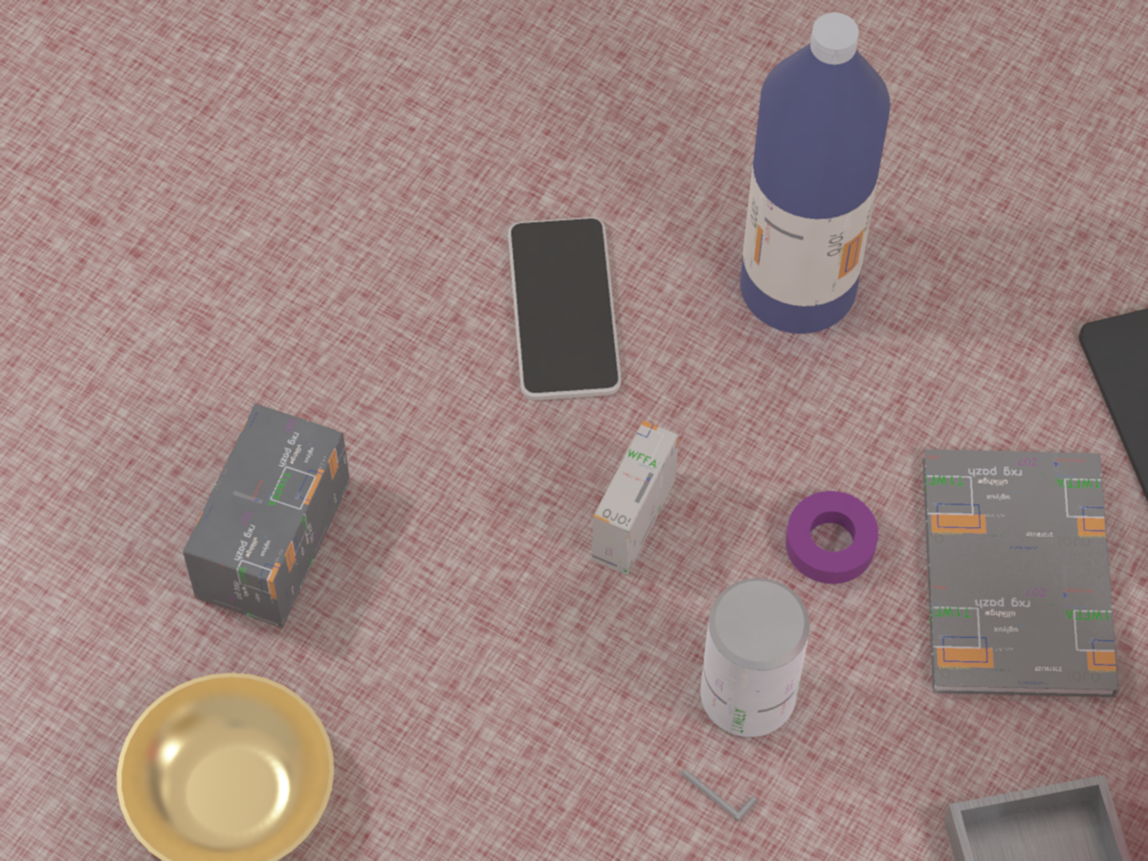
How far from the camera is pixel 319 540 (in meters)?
1.95

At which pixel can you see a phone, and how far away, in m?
(563,309), 2.042 m

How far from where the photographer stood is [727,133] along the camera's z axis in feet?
6.98

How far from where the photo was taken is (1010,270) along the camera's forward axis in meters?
2.07

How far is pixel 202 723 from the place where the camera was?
1.88 meters

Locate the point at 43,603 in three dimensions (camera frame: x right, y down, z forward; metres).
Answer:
(-0.372, 0.121, 1.934)

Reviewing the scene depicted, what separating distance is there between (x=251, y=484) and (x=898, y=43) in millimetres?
649

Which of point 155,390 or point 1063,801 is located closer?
point 1063,801

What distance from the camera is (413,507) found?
197.1 centimetres

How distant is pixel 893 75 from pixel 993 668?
51.2 cm

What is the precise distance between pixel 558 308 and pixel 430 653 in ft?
0.95

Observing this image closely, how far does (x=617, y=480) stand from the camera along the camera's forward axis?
1903 millimetres

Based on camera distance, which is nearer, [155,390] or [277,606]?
[277,606]

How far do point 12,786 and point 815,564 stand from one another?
1.876 feet

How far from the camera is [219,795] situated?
73.28 inches

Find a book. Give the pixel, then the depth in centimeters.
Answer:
(1018, 574), 193.4 centimeters

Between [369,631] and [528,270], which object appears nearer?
[369,631]

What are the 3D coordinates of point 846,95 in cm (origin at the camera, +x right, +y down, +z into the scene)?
(17.9, -22.1, 181.6)

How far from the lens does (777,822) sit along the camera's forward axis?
1.86m
